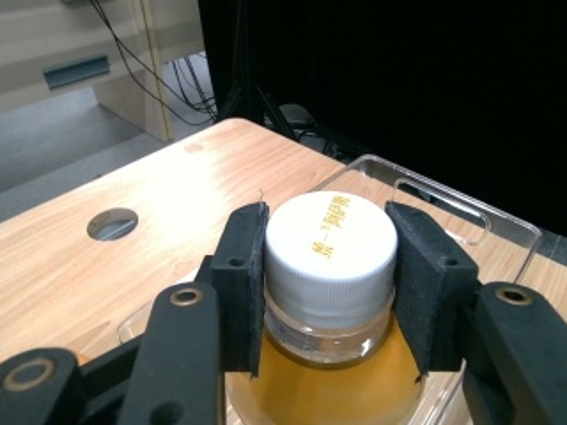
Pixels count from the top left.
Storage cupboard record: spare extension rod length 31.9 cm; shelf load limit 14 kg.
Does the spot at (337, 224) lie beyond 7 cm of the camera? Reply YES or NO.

YES

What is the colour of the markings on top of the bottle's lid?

The markings on top of the lid are yellow.

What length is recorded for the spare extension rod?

The recorded length of the spare extension rod is 31.9 cm.

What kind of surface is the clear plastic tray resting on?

The tray is resting on a table with a light wood-grain top.

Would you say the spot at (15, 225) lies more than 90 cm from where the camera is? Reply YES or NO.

NO

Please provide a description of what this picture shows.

The picture shows a black gripper holding a capped bottle of amber-coloured contents over a wooden-topped table, with a clear plastic tray beneath and behind it.

